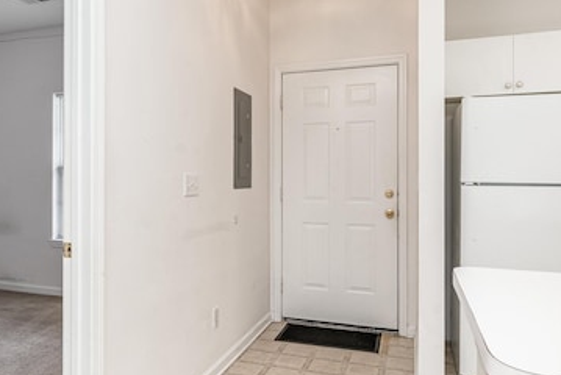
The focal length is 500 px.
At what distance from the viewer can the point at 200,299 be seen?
275cm

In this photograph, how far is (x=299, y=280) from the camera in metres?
4.08

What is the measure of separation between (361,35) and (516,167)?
1605mm

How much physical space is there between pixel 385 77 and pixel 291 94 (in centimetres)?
72

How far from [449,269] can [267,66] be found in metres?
2.02

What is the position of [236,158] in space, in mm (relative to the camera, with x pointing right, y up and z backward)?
(-304, 197, -3336)

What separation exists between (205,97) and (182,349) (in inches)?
53.9

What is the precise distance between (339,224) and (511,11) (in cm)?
188

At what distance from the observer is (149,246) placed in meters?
2.17

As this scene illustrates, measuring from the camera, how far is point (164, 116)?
2314 mm

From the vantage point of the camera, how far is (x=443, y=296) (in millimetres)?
2788

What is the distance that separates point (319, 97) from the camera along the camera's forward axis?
399 cm

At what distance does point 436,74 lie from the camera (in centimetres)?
276

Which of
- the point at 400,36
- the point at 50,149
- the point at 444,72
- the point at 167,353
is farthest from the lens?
the point at 50,149

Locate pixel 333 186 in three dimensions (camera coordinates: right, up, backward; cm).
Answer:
(40, 1, -398)

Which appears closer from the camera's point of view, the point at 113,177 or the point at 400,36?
the point at 113,177

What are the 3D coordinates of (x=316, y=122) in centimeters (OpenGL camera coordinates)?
(27, 52, -400)

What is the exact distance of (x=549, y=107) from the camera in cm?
281

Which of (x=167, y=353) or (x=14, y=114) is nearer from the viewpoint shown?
(x=167, y=353)

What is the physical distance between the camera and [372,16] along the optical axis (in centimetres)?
384

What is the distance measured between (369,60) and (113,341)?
9.26 ft

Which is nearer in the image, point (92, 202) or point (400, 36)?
point (92, 202)

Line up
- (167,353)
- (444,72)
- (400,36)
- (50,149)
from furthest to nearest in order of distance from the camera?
(50,149)
(400,36)
(444,72)
(167,353)
